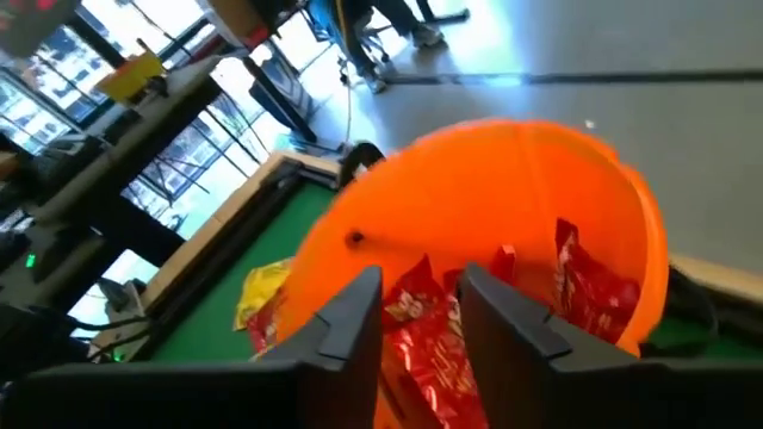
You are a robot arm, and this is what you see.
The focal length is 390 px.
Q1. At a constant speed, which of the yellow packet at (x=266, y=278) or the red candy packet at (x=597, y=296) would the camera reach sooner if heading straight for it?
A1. The red candy packet.

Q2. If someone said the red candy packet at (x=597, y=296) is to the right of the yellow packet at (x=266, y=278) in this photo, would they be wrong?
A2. No.

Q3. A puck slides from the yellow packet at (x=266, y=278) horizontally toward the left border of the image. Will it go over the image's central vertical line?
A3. No.

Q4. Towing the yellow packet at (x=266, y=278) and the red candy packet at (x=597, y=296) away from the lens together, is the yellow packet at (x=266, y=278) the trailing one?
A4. No.

